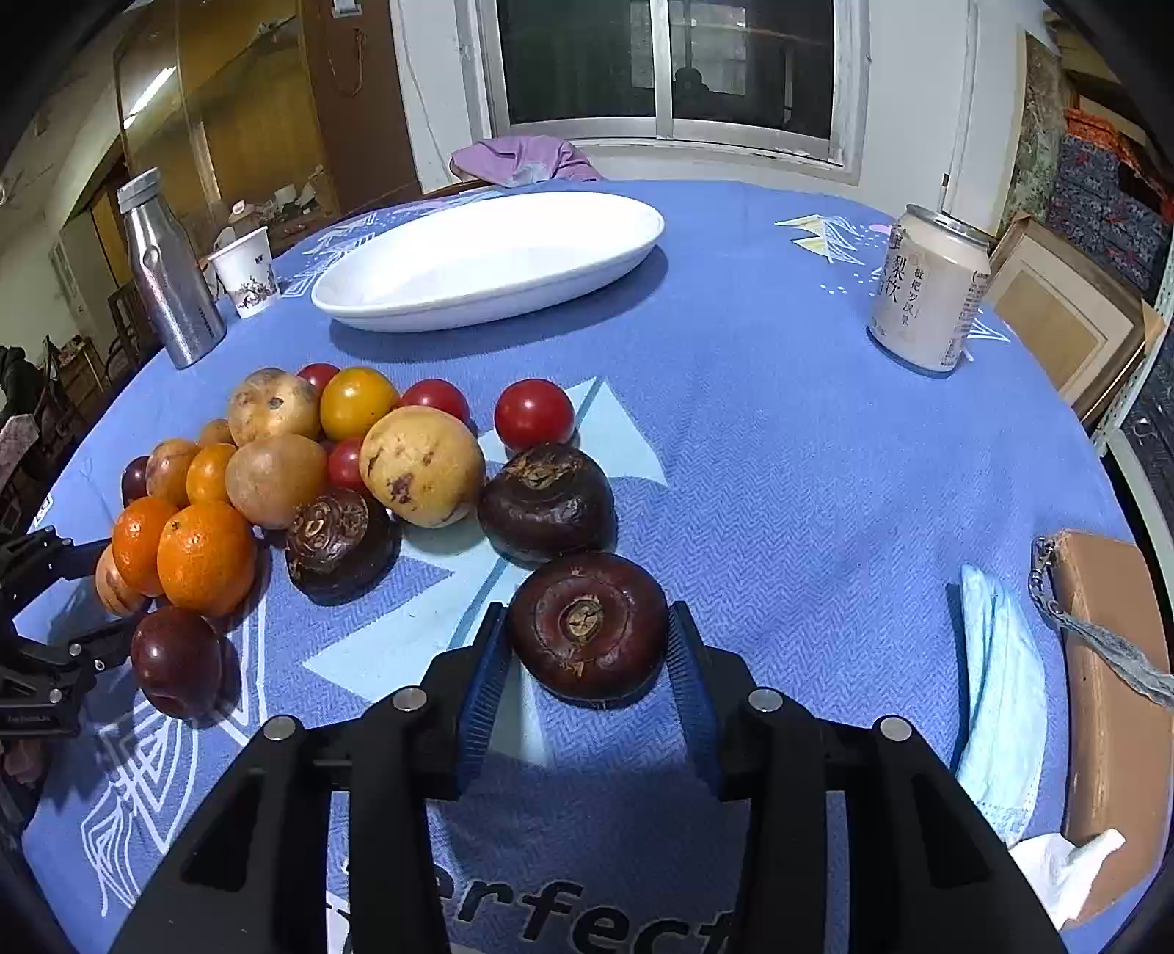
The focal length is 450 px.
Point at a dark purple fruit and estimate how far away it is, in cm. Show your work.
Position in the image: (588, 621)
Edges: (587, 552), (587, 705)
Span in the image = 705 - 552 = 153 px
Physical span ≈ 4.0 cm
Depth = focal length × physical span / span in the image = 450 × 4.0 / 153 = 11.8 cm
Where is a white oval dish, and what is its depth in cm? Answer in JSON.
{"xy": [486, 260], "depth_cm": 31.5}
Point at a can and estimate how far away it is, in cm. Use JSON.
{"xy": [935, 276], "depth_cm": 16.3}
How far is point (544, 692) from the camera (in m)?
0.12
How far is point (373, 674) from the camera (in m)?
0.12
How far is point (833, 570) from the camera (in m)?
0.14
